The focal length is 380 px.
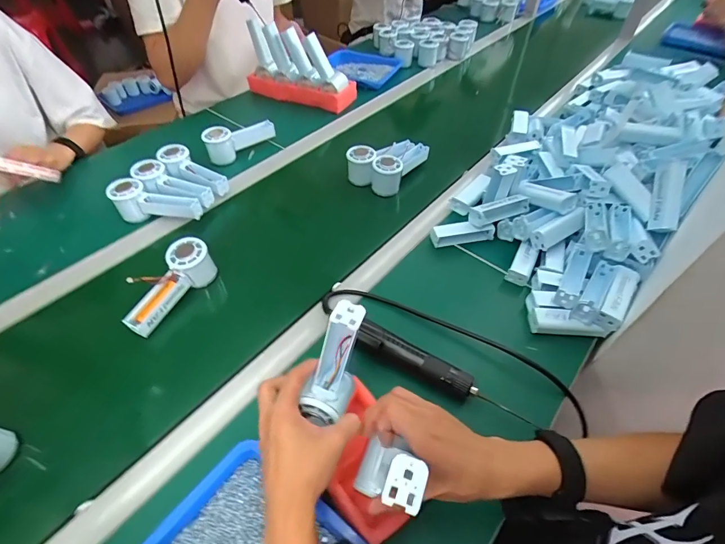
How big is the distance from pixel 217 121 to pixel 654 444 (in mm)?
1051

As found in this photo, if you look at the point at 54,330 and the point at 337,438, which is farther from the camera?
the point at 54,330

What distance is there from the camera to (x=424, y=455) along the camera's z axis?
321mm

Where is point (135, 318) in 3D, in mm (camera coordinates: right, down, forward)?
(-314, 64, 531)

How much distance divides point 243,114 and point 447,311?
74.9 centimetres

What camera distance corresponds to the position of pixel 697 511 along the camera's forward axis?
0.849ft

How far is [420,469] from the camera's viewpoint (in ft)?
0.863

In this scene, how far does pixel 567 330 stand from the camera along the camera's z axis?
53.8 centimetres

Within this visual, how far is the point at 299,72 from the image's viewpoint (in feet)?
3.286

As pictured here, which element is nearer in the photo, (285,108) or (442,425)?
(442,425)

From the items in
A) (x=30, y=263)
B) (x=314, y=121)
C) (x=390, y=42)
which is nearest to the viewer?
(x=30, y=263)

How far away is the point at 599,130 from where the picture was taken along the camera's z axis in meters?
0.747

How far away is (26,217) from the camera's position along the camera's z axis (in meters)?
0.699

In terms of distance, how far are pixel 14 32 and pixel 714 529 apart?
126.1 centimetres

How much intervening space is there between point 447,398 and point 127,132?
1.956 m

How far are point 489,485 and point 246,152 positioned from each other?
790mm

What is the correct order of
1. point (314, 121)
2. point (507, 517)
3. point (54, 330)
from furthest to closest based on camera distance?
point (314, 121) > point (54, 330) > point (507, 517)

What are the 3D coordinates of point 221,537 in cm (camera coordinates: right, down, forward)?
(-14.0, 26.4, 38.1)

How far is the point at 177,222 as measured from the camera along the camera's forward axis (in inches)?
26.37

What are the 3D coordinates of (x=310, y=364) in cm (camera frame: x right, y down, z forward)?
(-5.3, 9.4, 39.0)

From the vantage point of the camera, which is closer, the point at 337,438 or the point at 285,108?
the point at 337,438

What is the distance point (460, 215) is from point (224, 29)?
82.4cm

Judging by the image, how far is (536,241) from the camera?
2.009ft
